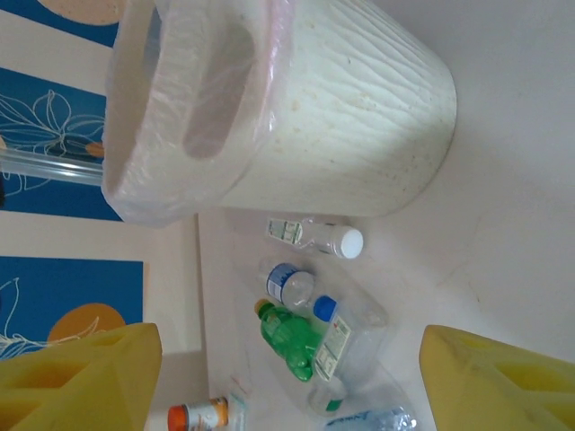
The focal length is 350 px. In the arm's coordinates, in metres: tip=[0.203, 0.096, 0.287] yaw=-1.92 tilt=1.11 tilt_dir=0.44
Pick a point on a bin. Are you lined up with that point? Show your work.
Bin: at (341, 118)
Going straight down, the gripper lands: right of the picture
Offset right in the picture: about -0.103 m
Offset up in the picture: about 0.146 m
Picture right, in the arm's axes = (cos(yaw), sin(yaw)) = (cos(-1.92), sin(-1.92)) = (-0.342, -0.940)
Picture up, in the arm's axes = (-sin(yaw), cos(yaw)) = (0.940, -0.342)
Move = offset right * picture right + offset up * picture up = -0.103 * (-0.342, -0.940) + 0.146 * (0.940, -0.342) = (0.172, 0.047) m
New position = tip + move = (0.203, 0.096) + (0.172, 0.047) = (0.375, 0.143) m
Length of the move = sqrt(0.172^2 + 0.047^2) = 0.178 m
Lined up (within 0.02 m)? 0.178 >= 0.02, so no
